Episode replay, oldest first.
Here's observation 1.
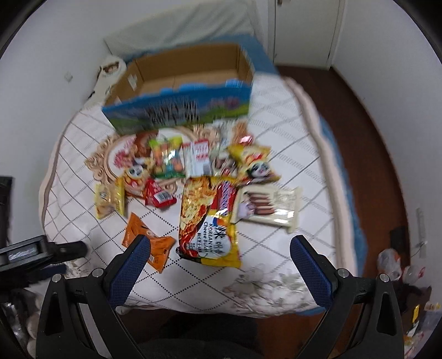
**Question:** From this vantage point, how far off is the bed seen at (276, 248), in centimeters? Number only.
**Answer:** 27.7

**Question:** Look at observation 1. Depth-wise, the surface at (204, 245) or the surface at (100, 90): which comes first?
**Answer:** surface at (204, 245)

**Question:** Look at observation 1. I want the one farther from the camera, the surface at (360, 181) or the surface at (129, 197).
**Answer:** surface at (360, 181)

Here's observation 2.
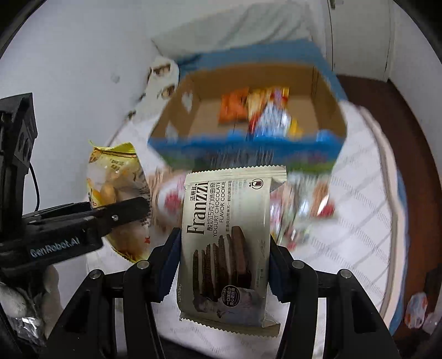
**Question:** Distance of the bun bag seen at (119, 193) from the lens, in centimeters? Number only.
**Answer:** 16.5

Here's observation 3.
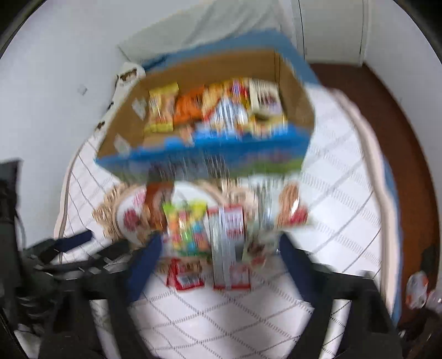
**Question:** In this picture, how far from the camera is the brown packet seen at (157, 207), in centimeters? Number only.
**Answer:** 29.0

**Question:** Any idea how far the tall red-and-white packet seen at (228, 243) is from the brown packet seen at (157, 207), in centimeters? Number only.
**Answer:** 13.9

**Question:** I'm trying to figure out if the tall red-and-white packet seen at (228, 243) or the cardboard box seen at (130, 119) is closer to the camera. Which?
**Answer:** tall red-and-white packet

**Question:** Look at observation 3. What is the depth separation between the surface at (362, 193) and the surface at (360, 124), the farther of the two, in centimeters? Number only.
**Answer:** 5.2

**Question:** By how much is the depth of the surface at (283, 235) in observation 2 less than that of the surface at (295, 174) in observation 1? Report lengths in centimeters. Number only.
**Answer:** 4.4

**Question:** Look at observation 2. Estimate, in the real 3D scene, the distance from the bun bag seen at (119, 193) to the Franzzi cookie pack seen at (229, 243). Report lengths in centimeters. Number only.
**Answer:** 14.1

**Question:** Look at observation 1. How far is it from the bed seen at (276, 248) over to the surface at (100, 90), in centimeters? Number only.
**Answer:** 157.8

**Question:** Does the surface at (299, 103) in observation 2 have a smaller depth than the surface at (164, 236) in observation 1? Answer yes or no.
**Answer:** no

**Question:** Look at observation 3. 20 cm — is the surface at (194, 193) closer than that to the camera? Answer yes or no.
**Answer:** no

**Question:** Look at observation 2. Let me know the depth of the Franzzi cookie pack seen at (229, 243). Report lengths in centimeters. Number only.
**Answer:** 9.0

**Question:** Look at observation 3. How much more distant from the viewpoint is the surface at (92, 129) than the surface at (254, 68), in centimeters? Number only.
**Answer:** 66.4

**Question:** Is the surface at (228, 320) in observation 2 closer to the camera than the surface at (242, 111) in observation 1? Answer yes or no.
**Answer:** yes

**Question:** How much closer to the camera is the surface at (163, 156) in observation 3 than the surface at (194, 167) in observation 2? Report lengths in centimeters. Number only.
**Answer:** 15.4

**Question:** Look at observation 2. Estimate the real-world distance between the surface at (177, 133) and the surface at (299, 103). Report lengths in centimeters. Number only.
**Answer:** 32.5

